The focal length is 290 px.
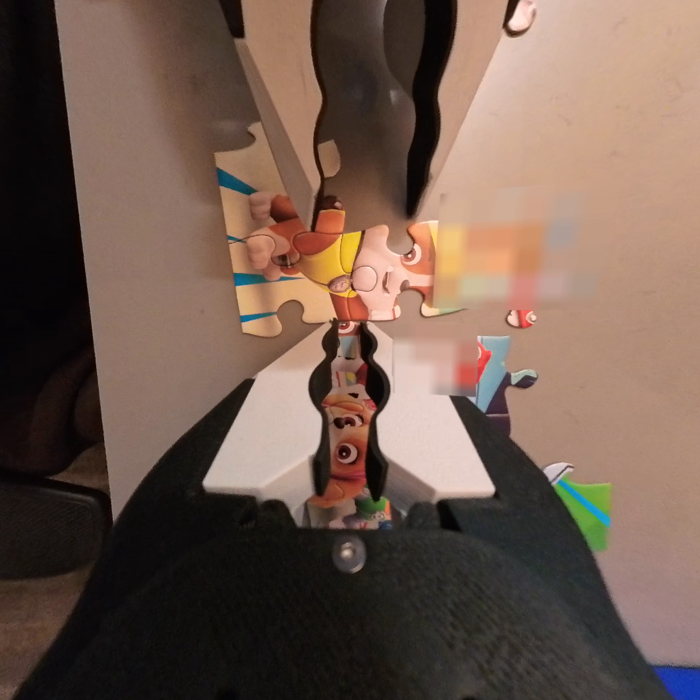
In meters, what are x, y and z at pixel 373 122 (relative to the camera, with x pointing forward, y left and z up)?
(0.142, -0.011, 0.110)

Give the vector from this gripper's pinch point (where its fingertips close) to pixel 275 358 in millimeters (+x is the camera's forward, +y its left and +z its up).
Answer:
(6, 40, -19)

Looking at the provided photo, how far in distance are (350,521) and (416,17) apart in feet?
0.76

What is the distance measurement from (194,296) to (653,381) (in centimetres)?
25.1

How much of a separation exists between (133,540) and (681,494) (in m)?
0.26

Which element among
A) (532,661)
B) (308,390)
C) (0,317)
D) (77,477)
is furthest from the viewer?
(77,477)

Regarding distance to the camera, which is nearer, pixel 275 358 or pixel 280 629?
pixel 280 629

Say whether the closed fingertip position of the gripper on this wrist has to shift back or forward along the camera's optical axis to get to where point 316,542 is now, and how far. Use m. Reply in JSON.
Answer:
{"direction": "back", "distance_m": 0.102}

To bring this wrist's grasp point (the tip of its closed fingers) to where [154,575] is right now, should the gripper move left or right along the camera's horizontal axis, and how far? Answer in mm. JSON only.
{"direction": "left", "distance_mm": 33}

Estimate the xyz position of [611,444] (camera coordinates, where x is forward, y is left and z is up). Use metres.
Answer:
(0.166, -0.147, -0.054)

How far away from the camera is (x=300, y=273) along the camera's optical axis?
0.15 m

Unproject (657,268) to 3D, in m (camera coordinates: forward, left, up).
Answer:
(0.152, -0.160, 0.042)

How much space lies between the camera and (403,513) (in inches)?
2.94

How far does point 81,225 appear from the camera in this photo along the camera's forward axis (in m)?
0.15

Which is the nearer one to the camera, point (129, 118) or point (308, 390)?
point (308, 390)

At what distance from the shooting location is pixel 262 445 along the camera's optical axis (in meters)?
0.07

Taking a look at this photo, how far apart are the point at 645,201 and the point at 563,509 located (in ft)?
0.57

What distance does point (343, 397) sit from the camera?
0.16m

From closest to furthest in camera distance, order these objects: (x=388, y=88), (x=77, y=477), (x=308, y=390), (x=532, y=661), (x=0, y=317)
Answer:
(x=532, y=661)
(x=308, y=390)
(x=388, y=88)
(x=0, y=317)
(x=77, y=477)

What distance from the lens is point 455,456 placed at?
0.232 ft

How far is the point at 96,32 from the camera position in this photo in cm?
13.6

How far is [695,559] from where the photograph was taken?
175mm

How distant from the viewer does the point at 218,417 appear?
81 mm

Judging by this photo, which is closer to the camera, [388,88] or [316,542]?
[316,542]

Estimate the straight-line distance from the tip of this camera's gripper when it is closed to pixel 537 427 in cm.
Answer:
12.0

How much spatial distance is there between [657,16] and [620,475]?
0.750 feet
